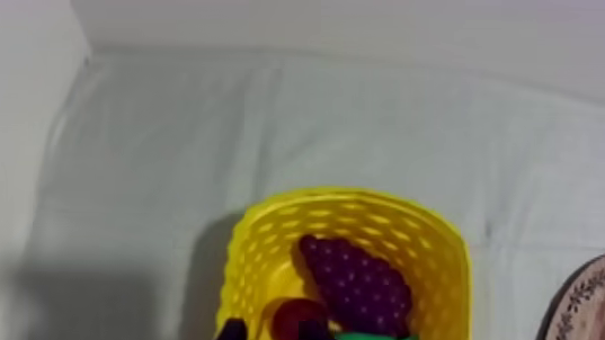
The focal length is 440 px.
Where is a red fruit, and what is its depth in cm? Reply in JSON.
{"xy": [284, 319], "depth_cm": 37.9}
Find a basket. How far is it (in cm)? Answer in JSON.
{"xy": [400, 232], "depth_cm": 36.9}
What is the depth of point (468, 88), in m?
0.495
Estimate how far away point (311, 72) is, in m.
0.512
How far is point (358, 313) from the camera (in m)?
0.373
